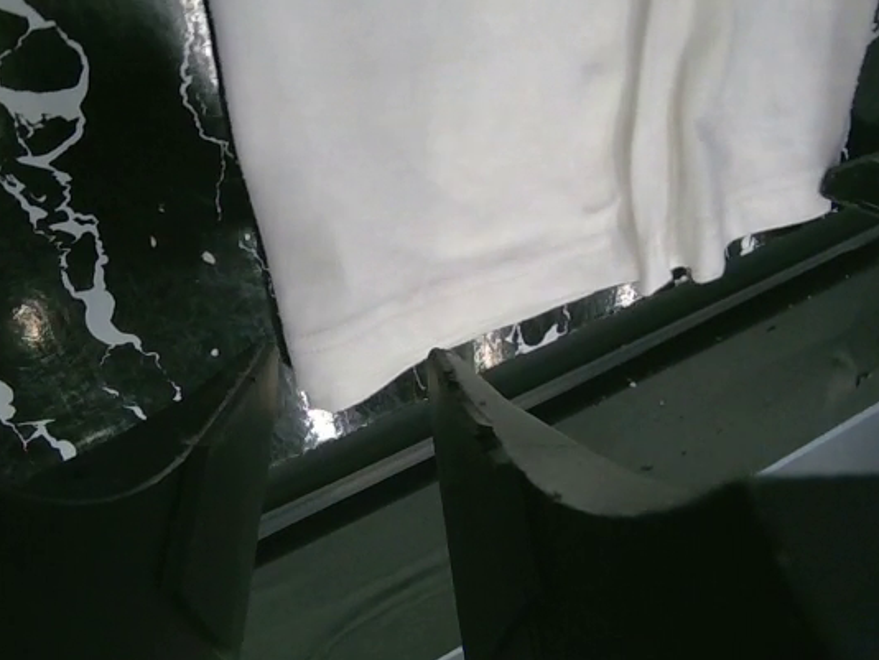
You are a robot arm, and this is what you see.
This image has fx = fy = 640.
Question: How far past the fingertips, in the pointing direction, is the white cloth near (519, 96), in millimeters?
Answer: 76 millimeters.

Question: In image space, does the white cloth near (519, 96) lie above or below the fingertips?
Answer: Above.

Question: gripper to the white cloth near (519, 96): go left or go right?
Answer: Right.

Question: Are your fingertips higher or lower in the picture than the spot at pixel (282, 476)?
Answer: Higher.

